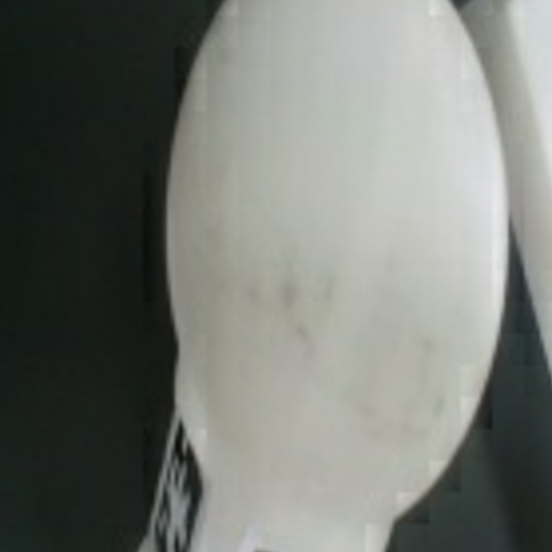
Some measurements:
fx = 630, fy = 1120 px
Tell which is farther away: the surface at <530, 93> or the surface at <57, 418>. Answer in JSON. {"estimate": "surface at <57, 418>"}
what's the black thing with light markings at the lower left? a patterned strip or label
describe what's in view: A large whitish oval object that narrows toward the bottom sits against a dark background, with part of another pale object at the right edge.
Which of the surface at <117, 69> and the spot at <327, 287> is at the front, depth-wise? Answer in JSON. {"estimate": "spot at <327, 287>"}
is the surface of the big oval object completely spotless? No, it has some faint dark smudges on it.
